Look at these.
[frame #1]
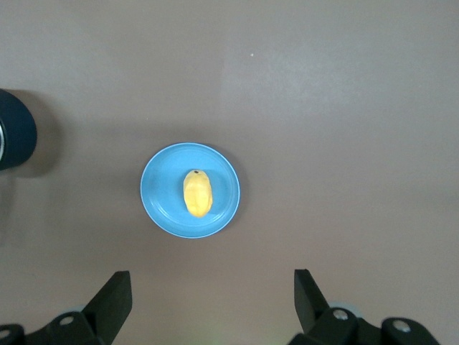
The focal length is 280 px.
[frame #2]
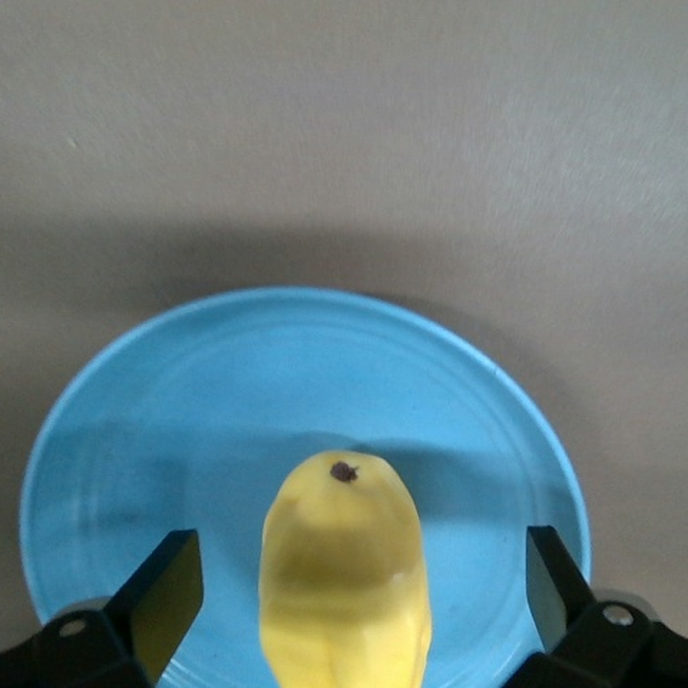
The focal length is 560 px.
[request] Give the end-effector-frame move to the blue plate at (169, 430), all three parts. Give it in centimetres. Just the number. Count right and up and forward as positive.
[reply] -7.1, 2.6, 3.6
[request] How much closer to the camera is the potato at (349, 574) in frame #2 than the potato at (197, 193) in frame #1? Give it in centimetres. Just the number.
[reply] 35.4
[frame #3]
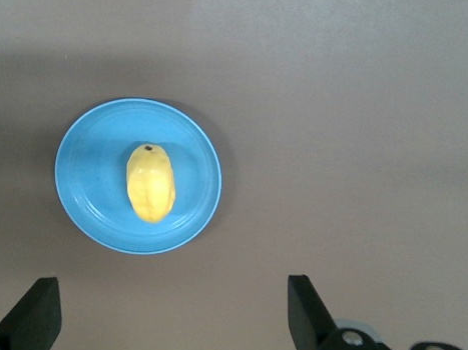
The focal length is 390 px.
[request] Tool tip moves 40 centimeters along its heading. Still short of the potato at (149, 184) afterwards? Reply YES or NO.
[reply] NO.
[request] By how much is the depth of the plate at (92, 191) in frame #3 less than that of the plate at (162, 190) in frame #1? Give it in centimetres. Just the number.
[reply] 8.3
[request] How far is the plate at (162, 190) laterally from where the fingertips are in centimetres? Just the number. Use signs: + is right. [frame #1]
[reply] -12.4
